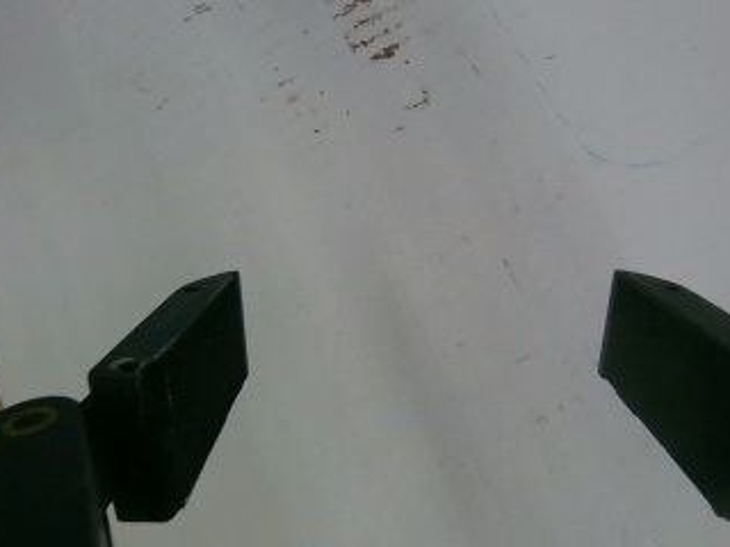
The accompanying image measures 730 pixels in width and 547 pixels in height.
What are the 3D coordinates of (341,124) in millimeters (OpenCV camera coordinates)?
(-12, -75, 248)

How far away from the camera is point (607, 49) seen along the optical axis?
9.83 inches

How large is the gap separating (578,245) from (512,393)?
0.076 m

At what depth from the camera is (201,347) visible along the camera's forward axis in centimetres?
8.3

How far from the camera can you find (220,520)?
214 mm

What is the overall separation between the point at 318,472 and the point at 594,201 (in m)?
0.179

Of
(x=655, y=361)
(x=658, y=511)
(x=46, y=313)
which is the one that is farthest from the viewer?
(x=46, y=313)

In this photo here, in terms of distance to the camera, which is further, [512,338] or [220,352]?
[512,338]

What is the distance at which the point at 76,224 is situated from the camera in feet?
0.805

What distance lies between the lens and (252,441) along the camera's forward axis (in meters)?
0.220

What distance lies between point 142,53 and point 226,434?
7.88 inches

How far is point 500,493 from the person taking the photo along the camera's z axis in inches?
8.27

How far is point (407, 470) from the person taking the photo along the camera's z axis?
8.43 inches

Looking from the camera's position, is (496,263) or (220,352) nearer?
(220,352)

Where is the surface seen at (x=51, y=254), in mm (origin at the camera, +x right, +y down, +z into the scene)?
(-152, -9, 243)

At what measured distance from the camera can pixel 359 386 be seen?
0.729 feet

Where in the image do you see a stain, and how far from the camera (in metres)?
[386,51], 0.255 metres

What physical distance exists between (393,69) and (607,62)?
0.359 ft
